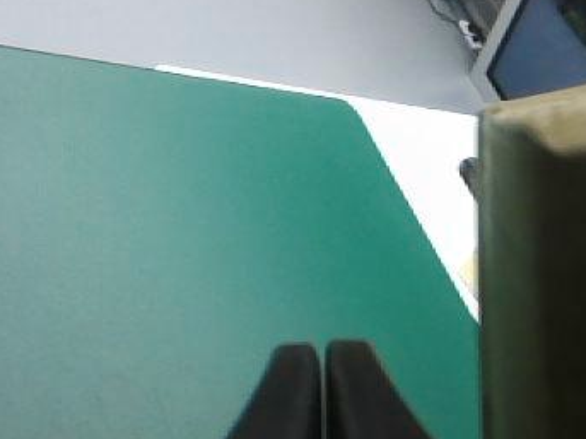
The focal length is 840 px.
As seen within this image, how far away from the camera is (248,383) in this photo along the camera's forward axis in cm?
63.8

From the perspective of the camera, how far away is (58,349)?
531 millimetres

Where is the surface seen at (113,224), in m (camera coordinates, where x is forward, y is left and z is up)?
(0.627, 0.132, -0.004)

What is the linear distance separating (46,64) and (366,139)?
0.451 metres

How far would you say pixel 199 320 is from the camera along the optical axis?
635 mm

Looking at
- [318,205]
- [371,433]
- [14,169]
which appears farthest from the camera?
[318,205]

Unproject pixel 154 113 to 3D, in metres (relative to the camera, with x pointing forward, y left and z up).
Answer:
(0.739, 0.121, 0.093)

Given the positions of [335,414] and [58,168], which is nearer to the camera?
[335,414]

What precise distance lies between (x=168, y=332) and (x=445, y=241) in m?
0.504

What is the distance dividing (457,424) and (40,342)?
1.460ft

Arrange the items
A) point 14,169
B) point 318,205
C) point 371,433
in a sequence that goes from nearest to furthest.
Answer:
point 371,433 → point 14,169 → point 318,205

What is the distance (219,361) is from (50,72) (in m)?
0.263

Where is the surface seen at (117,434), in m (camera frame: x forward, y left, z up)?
(0.527, 0.107, -0.131)

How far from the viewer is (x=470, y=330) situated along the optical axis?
0.945 meters

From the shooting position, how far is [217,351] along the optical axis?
633 mm

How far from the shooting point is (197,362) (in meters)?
0.612

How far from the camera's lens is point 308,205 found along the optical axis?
0.839 metres

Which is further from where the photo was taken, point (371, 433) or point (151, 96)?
point (151, 96)

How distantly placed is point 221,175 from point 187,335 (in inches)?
7.46

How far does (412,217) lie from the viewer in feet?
3.277

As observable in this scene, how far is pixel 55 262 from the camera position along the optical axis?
0.566 meters

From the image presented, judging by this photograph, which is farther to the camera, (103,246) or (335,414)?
(103,246)

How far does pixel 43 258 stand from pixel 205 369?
0.140 metres
